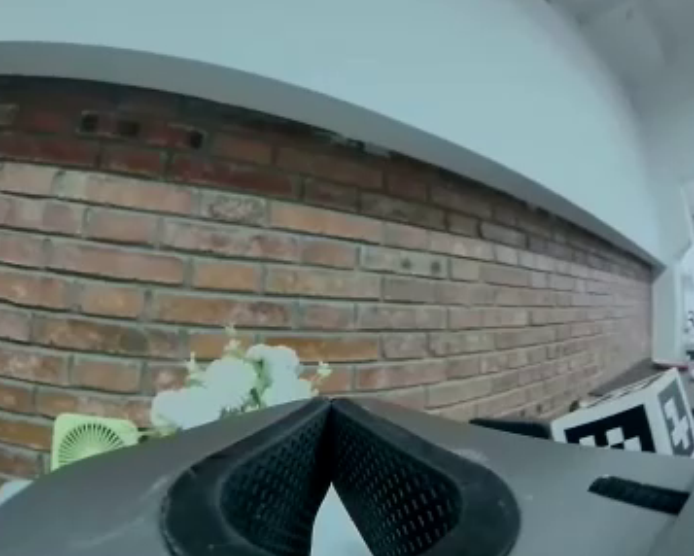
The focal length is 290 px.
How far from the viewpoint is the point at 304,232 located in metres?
0.526

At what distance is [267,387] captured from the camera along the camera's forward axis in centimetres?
31.5

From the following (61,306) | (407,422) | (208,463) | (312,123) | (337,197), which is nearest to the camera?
(208,463)

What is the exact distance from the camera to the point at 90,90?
0.349 m

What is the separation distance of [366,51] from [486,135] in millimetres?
312

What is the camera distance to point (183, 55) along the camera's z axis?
30.4 cm

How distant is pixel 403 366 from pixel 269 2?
72.6cm

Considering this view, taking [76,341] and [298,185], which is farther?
[298,185]

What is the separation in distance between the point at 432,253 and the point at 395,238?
106 millimetres

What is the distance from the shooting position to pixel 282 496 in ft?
0.261

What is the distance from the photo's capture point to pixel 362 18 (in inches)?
17.33

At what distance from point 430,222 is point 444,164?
0.136 metres

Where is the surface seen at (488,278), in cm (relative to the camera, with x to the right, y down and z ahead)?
(37.5, 0.6, 74.7)

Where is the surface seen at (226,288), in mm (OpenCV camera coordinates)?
(-197, 19, 459)

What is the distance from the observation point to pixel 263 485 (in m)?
0.071

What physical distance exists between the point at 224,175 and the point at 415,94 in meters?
0.378

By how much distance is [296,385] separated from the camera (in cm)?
33.4

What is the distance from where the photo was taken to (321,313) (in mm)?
532

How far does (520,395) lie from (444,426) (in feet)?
2.974

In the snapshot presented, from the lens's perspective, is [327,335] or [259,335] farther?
[327,335]

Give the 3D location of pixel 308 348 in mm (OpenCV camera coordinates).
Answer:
(-68, 127, 516)

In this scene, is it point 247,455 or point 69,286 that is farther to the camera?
point 69,286

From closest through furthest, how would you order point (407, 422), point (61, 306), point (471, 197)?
point (407, 422)
point (61, 306)
point (471, 197)
